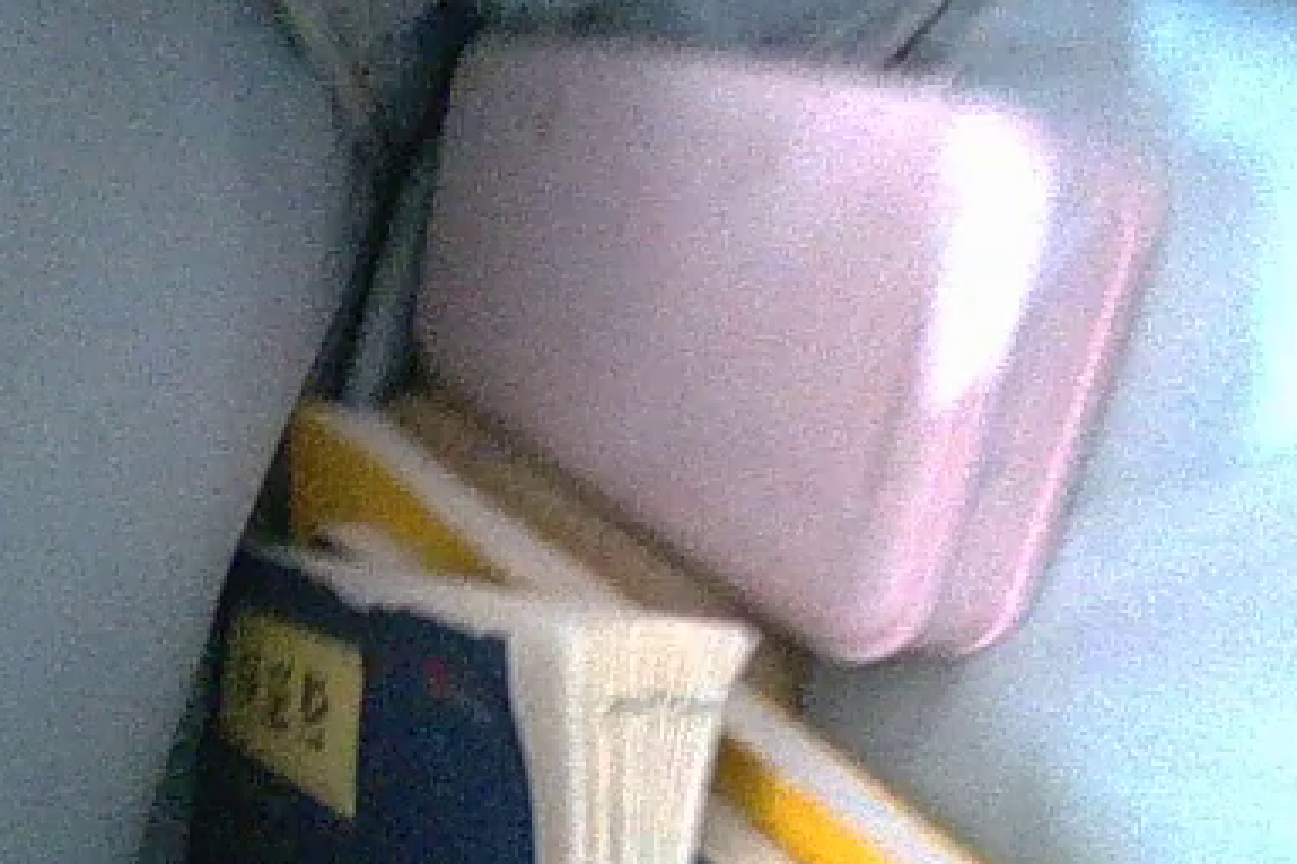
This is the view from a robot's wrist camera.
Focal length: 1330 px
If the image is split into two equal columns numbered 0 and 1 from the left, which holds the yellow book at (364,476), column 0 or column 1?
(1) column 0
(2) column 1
(1) column 0

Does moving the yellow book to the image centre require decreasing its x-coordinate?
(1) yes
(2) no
(2) no

